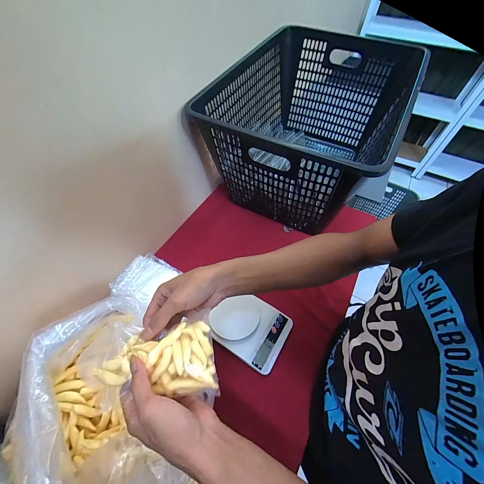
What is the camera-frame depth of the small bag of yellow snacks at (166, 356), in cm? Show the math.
Edges: (94, 371), (213, 355)
True span across the line of sight ≈ 14.3 cm
Span in the image = sqrt((213 - 94)^2 + (371 - 355)^2) = 120 px
Focal length ≈ 230 px
Distance = focal length * true span / span in the image = 230 * 14.3 / 120 = 27.4 cm
